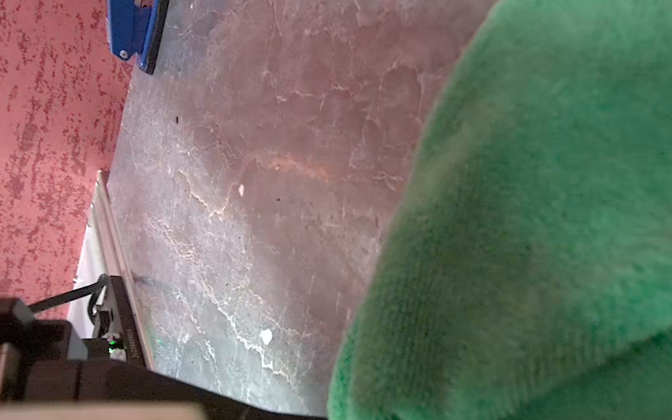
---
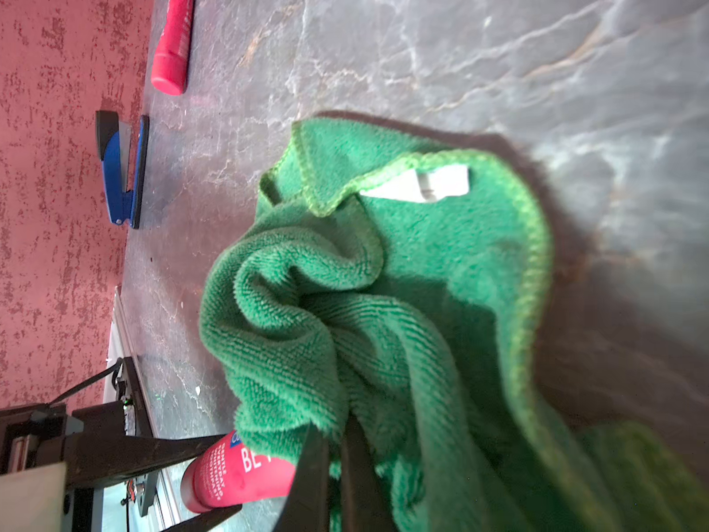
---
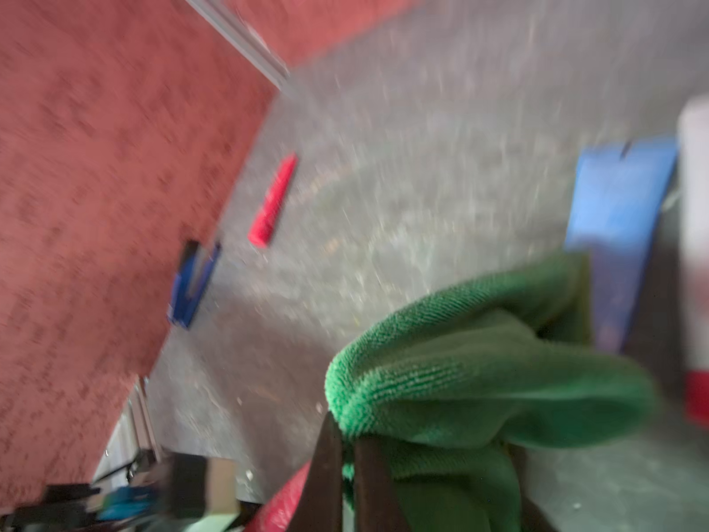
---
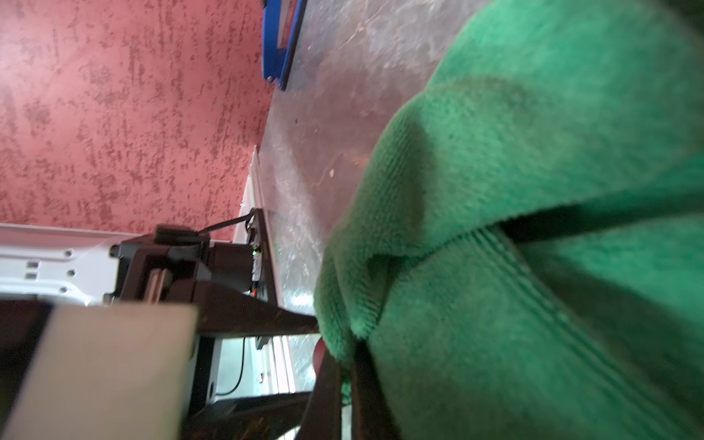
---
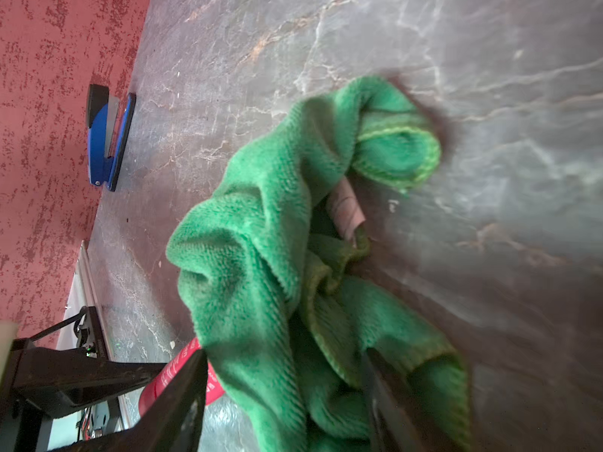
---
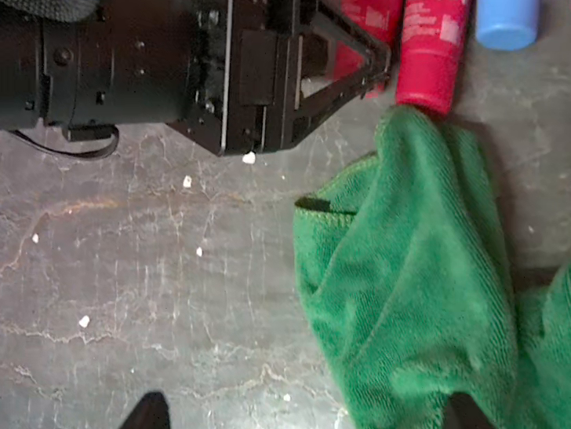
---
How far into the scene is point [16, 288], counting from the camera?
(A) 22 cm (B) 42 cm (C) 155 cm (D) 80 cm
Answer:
(B)
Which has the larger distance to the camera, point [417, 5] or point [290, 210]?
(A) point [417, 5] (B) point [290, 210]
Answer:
(B)
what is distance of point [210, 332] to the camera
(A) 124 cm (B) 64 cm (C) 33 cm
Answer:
(C)
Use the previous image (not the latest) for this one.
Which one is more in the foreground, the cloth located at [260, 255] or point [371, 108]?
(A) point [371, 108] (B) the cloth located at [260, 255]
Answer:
(B)
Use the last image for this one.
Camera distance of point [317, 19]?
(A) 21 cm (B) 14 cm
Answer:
(A)
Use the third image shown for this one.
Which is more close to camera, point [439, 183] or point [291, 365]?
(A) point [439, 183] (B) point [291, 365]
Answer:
(A)
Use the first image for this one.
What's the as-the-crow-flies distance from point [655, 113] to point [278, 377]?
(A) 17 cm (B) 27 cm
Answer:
(A)
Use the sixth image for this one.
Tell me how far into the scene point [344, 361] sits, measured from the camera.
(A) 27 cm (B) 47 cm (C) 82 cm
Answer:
(A)
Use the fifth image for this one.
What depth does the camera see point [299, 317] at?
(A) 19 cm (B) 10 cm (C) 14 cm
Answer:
(B)
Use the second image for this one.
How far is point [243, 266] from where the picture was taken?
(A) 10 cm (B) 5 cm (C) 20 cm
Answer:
(A)
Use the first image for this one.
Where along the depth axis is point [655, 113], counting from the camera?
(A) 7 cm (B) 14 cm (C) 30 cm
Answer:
(A)
